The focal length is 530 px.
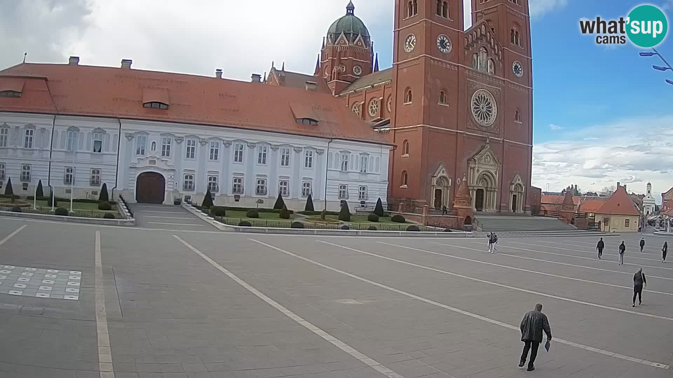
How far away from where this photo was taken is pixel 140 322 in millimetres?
10266

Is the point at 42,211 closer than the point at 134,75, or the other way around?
the point at 42,211

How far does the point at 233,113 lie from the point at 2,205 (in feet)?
72.6

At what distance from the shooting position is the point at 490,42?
6438cm

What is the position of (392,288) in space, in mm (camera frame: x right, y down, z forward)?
(1702, 3055, 16328)

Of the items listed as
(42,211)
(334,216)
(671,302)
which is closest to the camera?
(671,302)

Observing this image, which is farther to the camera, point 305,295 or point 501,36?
point 501,36

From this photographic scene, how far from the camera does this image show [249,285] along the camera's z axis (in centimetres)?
1523

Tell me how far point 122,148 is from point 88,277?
34800 mm

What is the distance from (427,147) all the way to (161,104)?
27.2m

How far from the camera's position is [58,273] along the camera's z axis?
14312 millimetres

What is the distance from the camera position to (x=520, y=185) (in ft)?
218

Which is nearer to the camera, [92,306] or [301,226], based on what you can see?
[92,306]

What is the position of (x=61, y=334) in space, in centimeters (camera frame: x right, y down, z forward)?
(-464, 247, 900)

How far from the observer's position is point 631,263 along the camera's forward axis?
29.7 meters

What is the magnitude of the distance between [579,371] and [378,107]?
63.0m

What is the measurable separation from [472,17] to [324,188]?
118 ft

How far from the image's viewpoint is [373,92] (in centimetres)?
7206

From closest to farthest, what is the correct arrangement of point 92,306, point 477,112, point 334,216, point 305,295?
point 92,306 < point 305,295 < point 334,216 < point 477,112

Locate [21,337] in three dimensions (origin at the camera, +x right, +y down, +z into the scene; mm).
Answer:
(-5083, 2402, 8602)

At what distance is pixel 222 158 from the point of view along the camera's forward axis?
49.0 m

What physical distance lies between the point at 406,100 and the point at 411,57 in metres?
4.80

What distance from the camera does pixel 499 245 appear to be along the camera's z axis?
35625 millimetres
